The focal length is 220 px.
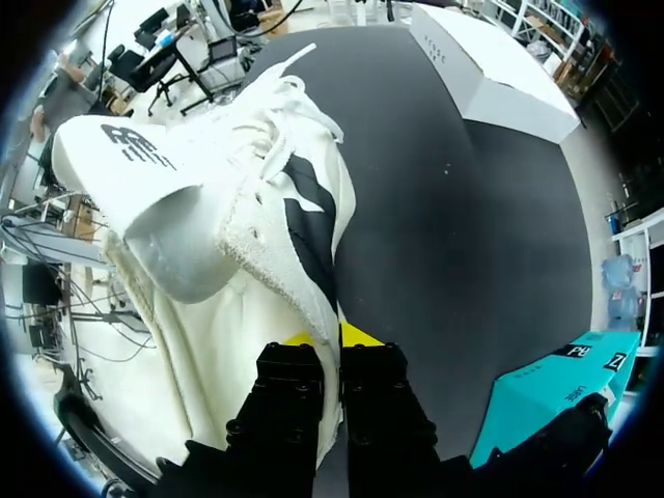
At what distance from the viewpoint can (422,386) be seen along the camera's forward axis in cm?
21.2

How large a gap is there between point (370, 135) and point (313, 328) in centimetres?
28.3

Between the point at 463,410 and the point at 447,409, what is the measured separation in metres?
0.03

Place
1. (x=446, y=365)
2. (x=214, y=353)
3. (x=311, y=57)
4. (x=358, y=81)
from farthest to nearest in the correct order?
(x=311, y=57) > (x=358, y=81) > (x=446, y=365) > (x=214, y=353)

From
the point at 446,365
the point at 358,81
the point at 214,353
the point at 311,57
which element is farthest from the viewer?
the point at 311,57

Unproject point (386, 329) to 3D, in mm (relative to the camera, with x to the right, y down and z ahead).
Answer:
(60, 96, 233)

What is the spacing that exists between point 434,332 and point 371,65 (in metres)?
0.47

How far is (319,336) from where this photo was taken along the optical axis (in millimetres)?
84

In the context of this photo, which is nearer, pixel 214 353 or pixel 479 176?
pixel 214 353

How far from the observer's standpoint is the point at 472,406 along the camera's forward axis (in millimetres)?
193

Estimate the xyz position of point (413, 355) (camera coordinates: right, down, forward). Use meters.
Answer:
(0.093, 0.130, 0.223)

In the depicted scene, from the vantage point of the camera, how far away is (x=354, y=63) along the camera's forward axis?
32.7 cm

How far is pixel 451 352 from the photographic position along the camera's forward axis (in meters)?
0.22

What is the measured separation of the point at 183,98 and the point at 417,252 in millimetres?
2687

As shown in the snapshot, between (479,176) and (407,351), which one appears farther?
(479,176)

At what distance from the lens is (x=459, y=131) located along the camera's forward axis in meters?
0.27

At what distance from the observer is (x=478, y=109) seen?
247mm

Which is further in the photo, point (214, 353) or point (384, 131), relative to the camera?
point (384, 131)

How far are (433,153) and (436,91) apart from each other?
0.15 metres

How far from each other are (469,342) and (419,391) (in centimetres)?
8.6

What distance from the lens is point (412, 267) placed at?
24.3cm

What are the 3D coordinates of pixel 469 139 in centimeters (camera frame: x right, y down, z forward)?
(21.4, -16.6, 26.9)

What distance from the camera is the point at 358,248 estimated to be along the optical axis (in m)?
0.26
